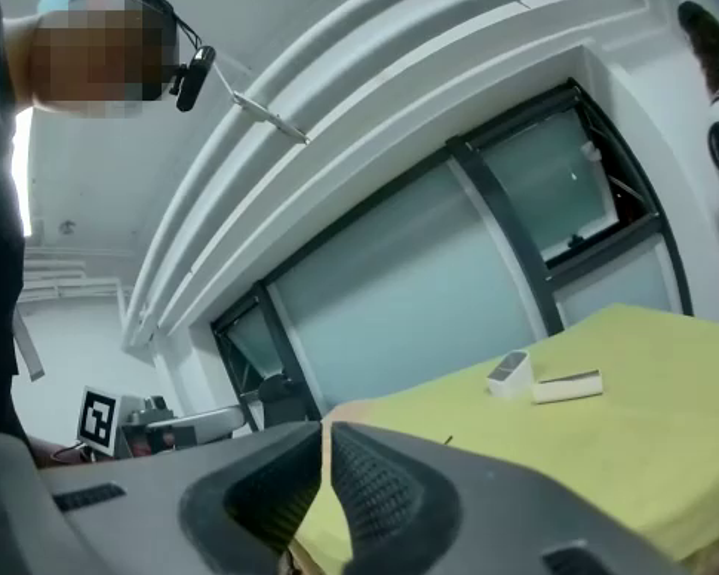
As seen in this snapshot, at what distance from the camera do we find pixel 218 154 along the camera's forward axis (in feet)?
2.561

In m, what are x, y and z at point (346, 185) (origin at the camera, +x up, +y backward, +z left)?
(0.542, -1.146, 0.061)

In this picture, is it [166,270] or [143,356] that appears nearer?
[166,270]

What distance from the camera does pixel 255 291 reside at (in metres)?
1.726

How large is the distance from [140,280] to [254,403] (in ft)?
5.159

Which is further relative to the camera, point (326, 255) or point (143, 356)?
point (143, 356)

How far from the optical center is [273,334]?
5.408 ft

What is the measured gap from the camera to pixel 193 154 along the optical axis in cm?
151.3

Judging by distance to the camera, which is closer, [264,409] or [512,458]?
[512,458]

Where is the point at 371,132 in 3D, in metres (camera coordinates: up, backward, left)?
(0.807, -1.061, -0.081)

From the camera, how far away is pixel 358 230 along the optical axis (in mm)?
1473

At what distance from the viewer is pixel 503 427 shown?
1.415 feet

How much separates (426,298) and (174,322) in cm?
257.8

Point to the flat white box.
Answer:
(565, 386)

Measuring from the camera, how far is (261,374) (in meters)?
2.141

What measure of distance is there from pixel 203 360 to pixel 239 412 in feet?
7.174

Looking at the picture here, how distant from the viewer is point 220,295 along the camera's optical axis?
1604mm

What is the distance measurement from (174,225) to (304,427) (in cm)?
137.3
